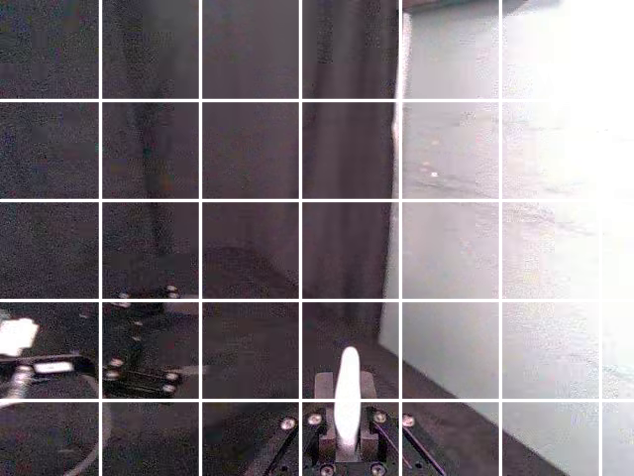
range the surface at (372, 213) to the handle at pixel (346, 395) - 72.1 cm
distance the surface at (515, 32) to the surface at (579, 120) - 17.3 cm
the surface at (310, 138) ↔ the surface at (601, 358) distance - 63.1 cm
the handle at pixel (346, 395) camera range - 14.1 cm
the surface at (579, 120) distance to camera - 55.6 cm
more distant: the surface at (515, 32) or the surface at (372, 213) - The surface at (372, 213)
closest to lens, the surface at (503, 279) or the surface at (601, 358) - The surface at (601, 358)
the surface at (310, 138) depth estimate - 80.8 cm
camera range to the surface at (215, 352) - 49.9 cm
